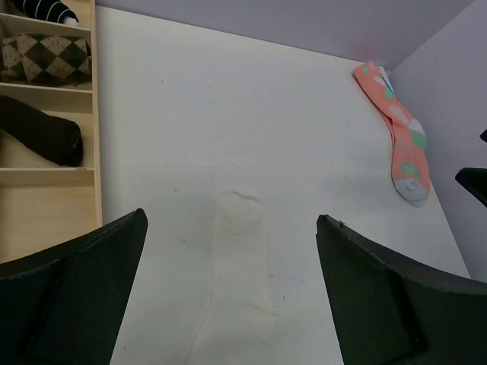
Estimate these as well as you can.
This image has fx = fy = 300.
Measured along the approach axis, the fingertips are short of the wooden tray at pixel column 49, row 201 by 130 millimeters.
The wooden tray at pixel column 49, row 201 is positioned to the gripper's left.
